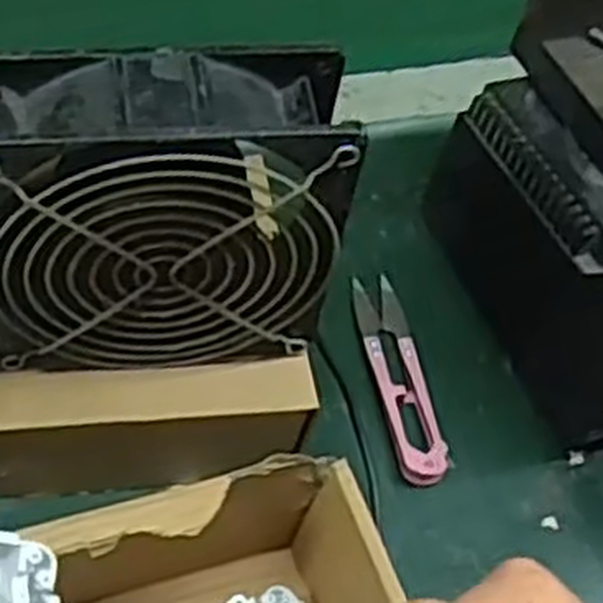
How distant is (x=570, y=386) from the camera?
18.49 inches

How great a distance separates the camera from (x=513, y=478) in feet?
1.487

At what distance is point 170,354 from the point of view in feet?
1.249

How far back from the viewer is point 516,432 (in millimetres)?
467

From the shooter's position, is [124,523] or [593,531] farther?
[593,531]

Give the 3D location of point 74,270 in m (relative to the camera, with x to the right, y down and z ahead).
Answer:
(-0.073, -0.010, 0.335)

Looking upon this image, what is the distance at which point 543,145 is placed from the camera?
0.452 metres

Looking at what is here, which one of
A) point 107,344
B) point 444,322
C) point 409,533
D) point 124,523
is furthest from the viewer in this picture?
point 444,322

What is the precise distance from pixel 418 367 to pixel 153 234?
0.585ft

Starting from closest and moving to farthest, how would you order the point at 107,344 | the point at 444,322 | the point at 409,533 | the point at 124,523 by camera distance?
the point at 124,523 → the point at 107,344 → the point at 409,533 → the point at 444,322

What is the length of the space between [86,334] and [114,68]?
0.101m

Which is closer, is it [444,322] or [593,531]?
[593,531]

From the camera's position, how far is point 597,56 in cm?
48.7

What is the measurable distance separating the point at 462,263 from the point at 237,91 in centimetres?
21.0

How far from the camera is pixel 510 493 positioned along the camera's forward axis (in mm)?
448

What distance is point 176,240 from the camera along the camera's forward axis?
13.04 inches

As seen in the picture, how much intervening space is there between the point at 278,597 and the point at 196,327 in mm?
101

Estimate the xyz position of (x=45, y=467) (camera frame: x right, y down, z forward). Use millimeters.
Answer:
(-96, 62, 389)

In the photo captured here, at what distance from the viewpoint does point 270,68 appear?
1.085 feet

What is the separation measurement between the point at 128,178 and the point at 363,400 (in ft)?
0.612

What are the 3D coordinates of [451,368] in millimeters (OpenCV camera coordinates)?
(65, 30, 478)

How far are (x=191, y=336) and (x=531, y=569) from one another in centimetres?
17.2

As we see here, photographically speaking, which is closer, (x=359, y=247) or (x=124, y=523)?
(x=124, y=523)
